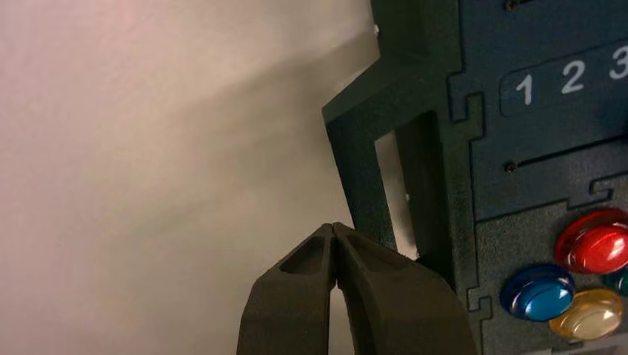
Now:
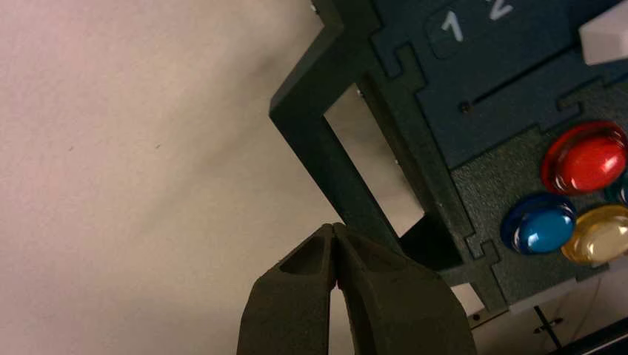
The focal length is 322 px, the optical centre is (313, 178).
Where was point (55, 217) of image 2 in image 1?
[177, 138]
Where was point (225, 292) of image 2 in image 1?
hidden
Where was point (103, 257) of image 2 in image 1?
[205, 196]
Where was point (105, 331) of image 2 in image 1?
[163, 279]
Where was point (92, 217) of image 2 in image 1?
[217, 150]
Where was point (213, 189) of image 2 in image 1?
hidden
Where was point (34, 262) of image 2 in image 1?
[128, 183]
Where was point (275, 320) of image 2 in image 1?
on the gripper
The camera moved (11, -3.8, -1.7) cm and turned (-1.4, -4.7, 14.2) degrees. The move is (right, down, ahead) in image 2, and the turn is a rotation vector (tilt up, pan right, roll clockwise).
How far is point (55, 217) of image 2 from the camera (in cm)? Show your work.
Same point in image 1: (177, 138)
Lens distortion: small
Without the rotation = (177, 138) rotated by (1.4, 4.7, -14.2) degrees = (200, 162)
Parallax in x = 200 - 55 = 145 px
Pixels from centre = 200 - 313 = -113 px
Depth = (focal length · move right - pixels from centre · move ahead) / parallax = (322 · 11 - (-113) · (-1.7)) / 145 = (3542 - 192.1) / 145 = 3349.9 / 145 = 23.1 cm
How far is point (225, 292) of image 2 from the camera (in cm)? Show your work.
Same point in image 1: hidden, so can't triangulate
Depth ≈ 27.4 cm
